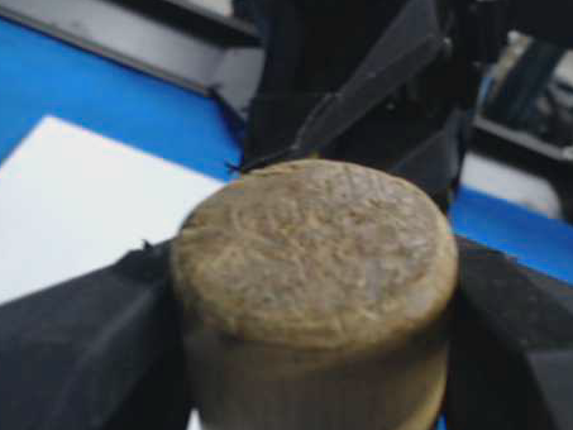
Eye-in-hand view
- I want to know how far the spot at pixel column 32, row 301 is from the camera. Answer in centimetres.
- That's 11.3 cm.
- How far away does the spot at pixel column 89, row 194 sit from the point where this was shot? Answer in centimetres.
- 54.5 cm from the camera.
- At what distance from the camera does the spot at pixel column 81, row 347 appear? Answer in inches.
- Approximately 3.8 in.
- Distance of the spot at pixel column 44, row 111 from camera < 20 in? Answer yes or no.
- no
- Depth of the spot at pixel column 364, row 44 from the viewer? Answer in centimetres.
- 23.9 cm.
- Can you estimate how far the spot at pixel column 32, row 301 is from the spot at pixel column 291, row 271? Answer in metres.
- Looks like 0.037 m.
